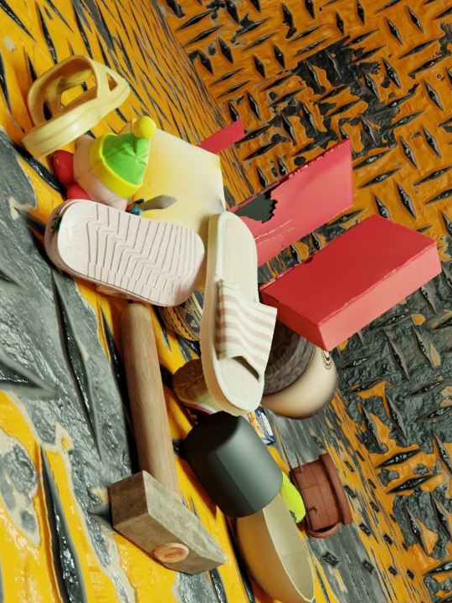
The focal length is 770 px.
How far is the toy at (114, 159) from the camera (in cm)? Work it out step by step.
Edge pixels: (51, 163), (156, 129)
Real size across the view ≈ 12.6 cm
Size in pixels = sqrt((156 - 51)^2 + (163 - 129)^2) = 110 px
Distance from the camera = focal length * real size / size in pixels = 770 * 12.6 / 110 = 88.2 cm
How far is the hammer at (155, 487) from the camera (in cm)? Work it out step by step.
Edge pixels: (121, 312), (201, 573)
Real size across the view ≈ 27.4 cm
Size in pixels = sqrt((201 - 121)^2 + (573 - 312)^2) = 273 px
Distance from the camera = focal length * real size / size in pixels = 770 * 27.4 / 273 = 77.3 cm
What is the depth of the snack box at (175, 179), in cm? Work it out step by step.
Edge pixels: (144, 174), (226, 209)
Real size across the view ≈ 11.4 cm
Size in pixels = sqrt((226 - 144)^2 + (209 - 174)^2) = 89 px
Distance from the camera = focal length * real size / size in pixels = 770 * 11.4 / 89 = 98.6 cm
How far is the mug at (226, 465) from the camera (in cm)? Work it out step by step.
Edge pixels: (200, 418), (262, 508)
Real size across the view ≈ 12.6 cm
Size in pixels = sqrt((262 - 200)^2 + (508 - 418)^2) = 109 px
Distance from the camera = focal length * real size / size in pixels = 770 * 12.6 / 109 = 89.0 cm
